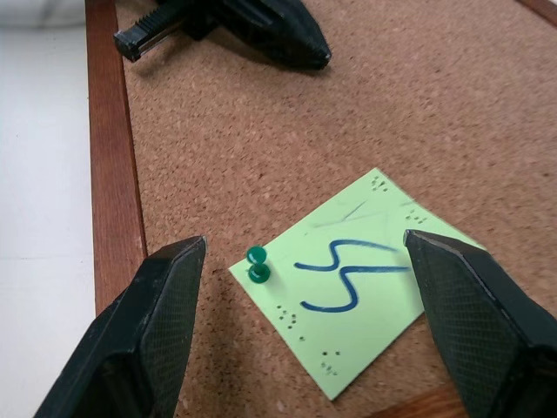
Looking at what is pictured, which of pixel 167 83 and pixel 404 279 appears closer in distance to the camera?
pixel 404 279

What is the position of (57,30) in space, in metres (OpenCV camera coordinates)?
(-0.135, -0.111, 0.210)

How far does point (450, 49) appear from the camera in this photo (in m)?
0.20

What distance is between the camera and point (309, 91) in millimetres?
172

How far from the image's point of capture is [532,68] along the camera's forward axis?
0.615 ft

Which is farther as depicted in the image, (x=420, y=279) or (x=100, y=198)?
(x=100, y=198)

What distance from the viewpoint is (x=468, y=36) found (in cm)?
20.3

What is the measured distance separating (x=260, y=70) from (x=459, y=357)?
157 millimetres

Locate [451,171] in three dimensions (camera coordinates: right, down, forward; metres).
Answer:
(0.076, -0.016, 0.146)

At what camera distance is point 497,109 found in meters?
0.17

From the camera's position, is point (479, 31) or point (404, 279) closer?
point (404, 279)

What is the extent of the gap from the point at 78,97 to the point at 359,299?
0.17 m

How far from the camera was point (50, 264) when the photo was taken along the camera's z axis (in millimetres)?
129

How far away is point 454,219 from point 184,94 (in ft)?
0.44

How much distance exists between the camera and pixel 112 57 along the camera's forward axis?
18.5 centimetres

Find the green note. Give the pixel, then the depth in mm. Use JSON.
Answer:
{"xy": [362, 274], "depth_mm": 120}

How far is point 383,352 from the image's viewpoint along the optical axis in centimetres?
10.7

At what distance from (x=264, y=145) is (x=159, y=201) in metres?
0.05
